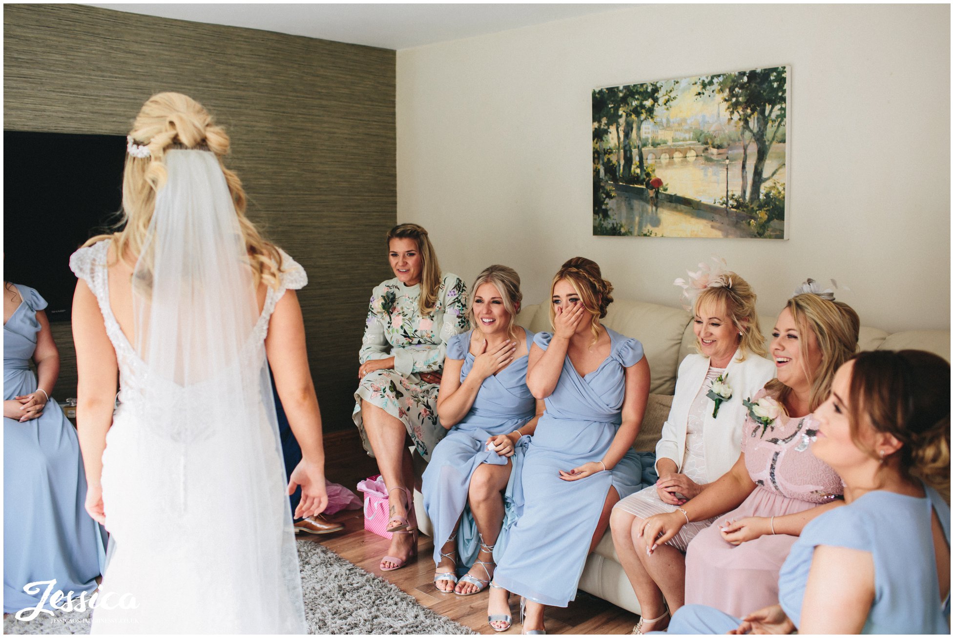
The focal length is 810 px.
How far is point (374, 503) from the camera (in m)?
3.46
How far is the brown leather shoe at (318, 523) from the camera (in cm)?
348.2
